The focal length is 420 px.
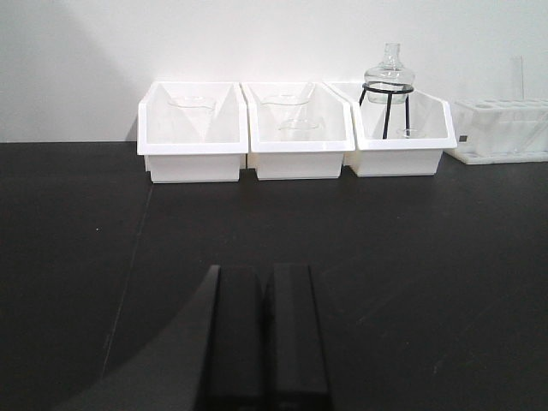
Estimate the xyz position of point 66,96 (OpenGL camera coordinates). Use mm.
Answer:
(-353, 160, -764)

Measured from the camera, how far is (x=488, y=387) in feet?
1.00

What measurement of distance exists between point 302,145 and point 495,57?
1.620 feet

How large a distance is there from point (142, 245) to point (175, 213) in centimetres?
8.2

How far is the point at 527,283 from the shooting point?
0.42m

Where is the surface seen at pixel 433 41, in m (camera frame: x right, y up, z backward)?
(0.320, 0.272, -0.804)

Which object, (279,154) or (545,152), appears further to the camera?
(545,152)

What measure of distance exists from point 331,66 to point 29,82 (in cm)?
54.2

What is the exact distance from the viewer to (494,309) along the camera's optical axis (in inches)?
15.08

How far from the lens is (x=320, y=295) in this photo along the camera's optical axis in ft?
0.32

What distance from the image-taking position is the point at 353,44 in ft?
2.58

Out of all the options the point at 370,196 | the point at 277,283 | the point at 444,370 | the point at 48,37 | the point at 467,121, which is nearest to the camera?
the point at 277,283

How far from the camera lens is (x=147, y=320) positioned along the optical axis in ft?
1.18

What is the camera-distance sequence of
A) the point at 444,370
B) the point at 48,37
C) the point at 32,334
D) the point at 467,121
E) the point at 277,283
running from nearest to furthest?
the point at 277,283, the point at 444,370, the point at 32,334, the point at 48,37, the point at 467,121

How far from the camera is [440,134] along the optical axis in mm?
665

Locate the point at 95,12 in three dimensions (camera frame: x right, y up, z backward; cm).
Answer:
(-28.0, 28.9, -71.2)

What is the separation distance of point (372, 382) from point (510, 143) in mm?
807

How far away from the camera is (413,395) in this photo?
29.7cm

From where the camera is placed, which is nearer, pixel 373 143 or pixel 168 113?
pixel 373 143

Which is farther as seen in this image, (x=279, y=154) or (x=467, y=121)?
(x=467, y=121)

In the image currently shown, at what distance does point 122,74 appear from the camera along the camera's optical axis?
2.495ft

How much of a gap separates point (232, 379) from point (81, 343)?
0.31 meters

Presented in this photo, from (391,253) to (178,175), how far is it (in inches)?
12.73
